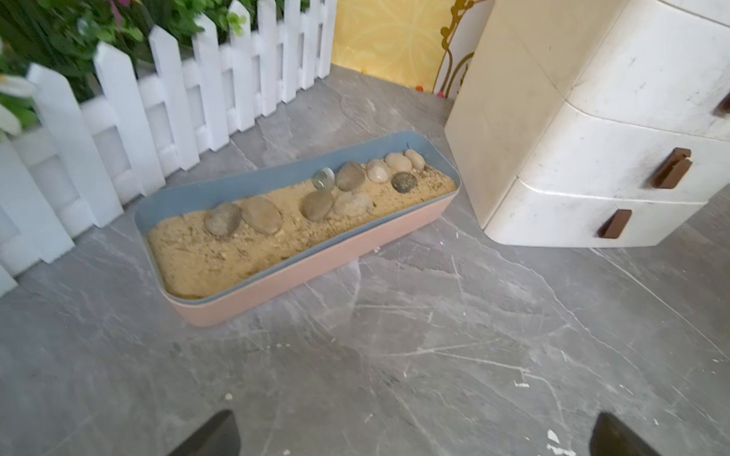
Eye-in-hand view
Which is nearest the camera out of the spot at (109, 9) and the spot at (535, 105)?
The spot at (109, 9)
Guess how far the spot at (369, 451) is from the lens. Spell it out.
Twenty-four centimetres
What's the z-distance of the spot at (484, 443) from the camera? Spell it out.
Twenty-five centimetres
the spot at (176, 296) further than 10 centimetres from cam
Yes
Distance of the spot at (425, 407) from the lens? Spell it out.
Twenty-six centimetres
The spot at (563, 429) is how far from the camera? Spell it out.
Twenty-six centimetres
